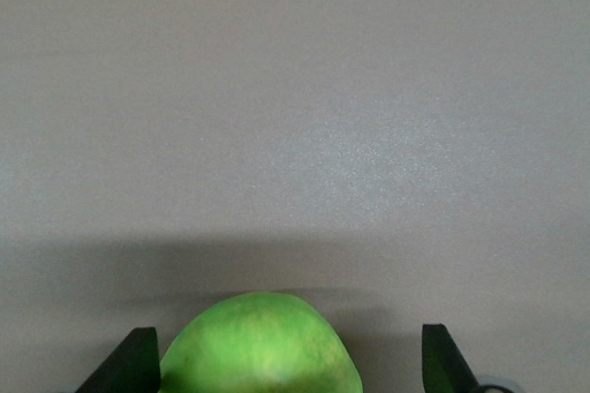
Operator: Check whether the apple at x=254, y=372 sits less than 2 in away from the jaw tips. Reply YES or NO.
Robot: YES
